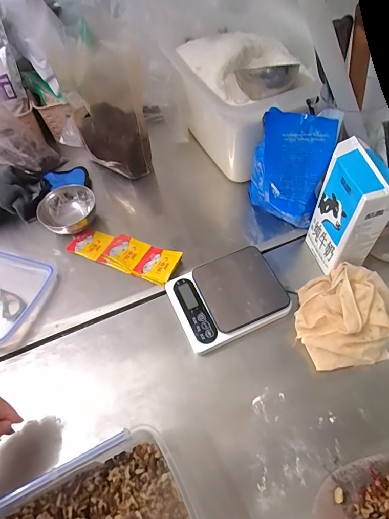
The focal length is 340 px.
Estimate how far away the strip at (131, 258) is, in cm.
62.8
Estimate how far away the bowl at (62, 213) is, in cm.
66.9
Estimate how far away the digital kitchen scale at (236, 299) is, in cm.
55.2
